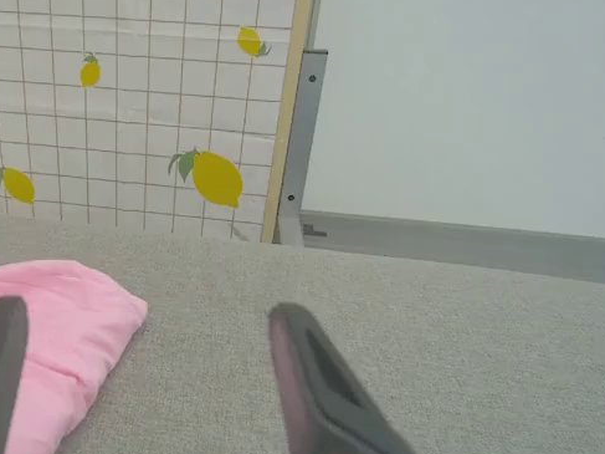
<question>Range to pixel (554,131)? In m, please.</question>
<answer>1.165</answer>
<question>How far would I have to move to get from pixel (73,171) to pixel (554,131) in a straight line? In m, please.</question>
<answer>0.792</answer>
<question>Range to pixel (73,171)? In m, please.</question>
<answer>0.954</answer>
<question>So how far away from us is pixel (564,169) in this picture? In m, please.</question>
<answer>1.198</answer>
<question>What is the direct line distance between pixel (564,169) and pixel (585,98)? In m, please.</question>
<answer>0.121</answer>
